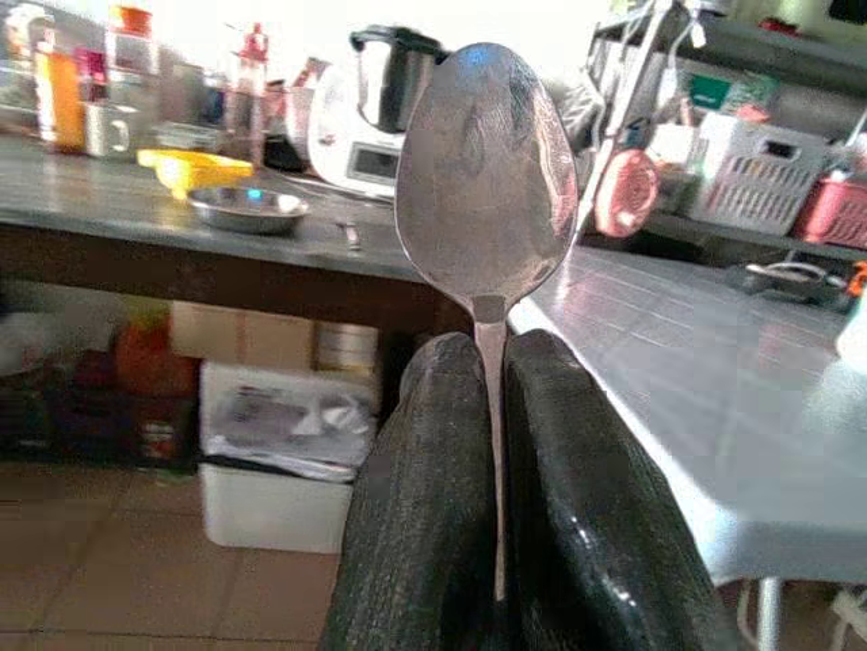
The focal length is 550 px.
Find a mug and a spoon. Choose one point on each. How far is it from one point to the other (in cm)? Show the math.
Mug: at (113, 122), depth: about 91.2 cm
Spoon: at (485, 197), depth: about 11.9 cm
Gap in the image plane: about 62.6 cm
Depth gap = 91.2 - 11.9 = 79.3 cm
Total distance = sqrt(gap in the image plane^2 + depth gap^2) = sqrt(62.6^2 + 79.3^2) = 101.0 cm
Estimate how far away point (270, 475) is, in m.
1.042
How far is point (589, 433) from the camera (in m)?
0.064
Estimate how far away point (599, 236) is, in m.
1.037
